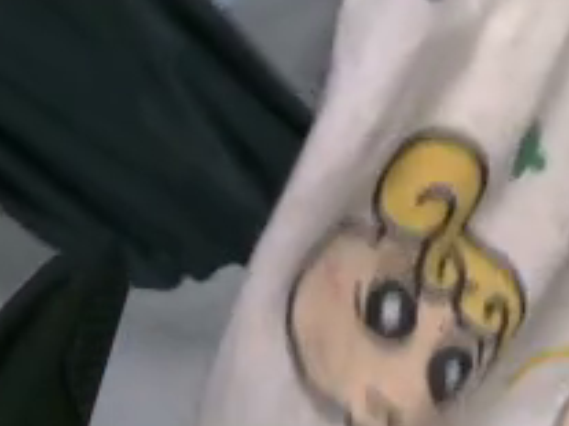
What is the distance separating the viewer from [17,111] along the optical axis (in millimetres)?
772

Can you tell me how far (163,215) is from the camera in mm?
922

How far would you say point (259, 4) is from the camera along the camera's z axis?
179.2 cm

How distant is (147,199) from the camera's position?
89.4 cm

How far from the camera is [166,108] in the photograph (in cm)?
80.6

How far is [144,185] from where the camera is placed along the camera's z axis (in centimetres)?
87.8

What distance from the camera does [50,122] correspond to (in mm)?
788
